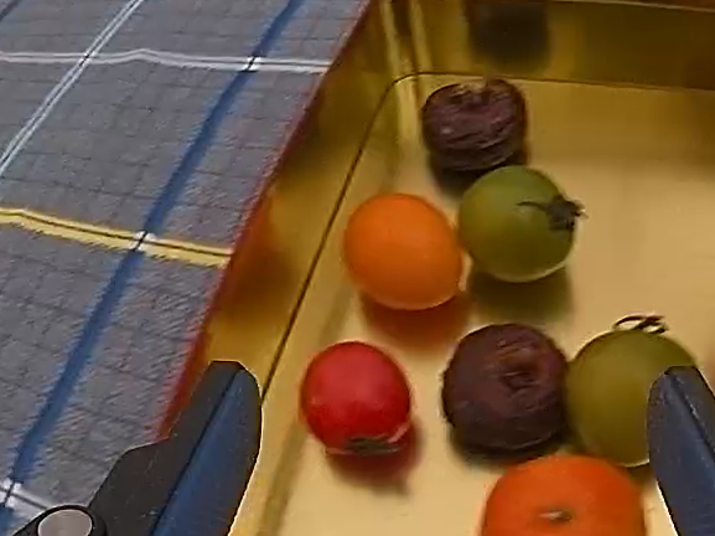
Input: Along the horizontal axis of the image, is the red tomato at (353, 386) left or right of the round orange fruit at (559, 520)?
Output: Left
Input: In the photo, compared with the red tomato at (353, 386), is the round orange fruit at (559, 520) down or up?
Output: Down
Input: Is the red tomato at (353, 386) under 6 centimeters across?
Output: Yes
